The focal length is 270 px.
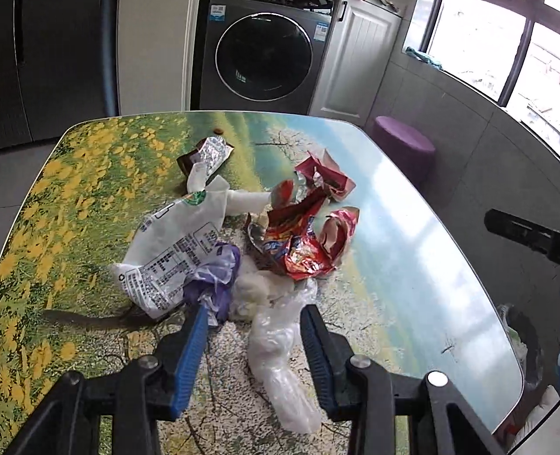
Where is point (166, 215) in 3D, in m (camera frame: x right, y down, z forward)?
(-0.086, -0.010, 0.191)

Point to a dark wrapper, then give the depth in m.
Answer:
(206, 154), 0.285 m

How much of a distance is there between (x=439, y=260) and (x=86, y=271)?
15.51 inches

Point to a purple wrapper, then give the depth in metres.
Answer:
(215, 279), 0.180 metres

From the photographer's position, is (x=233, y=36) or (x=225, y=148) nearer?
(x=225, y=148)

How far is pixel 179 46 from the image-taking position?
921 mm

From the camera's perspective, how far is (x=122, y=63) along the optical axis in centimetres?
87.6

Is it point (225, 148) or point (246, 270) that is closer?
point (246, 270)

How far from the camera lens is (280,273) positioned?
19.9cm

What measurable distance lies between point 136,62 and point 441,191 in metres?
1.490

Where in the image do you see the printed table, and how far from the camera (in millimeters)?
[412,252], 299 millimeters

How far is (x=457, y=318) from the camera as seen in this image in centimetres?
24.3

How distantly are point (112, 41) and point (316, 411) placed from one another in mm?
1373

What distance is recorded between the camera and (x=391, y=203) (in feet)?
1.193

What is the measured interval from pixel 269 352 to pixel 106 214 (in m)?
0.216

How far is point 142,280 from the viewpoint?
172 mm

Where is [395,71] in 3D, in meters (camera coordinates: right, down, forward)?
(0.675, -0.891, 1.242)

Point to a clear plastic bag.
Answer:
(280, 349)

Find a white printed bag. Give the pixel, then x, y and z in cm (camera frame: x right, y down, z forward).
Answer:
[171,248], at (-8.6, 1.6, 20.2)

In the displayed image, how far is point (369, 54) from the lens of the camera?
4.029 feet

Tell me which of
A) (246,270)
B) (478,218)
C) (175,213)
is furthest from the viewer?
(478,218)

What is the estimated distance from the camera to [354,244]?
11.24 inches
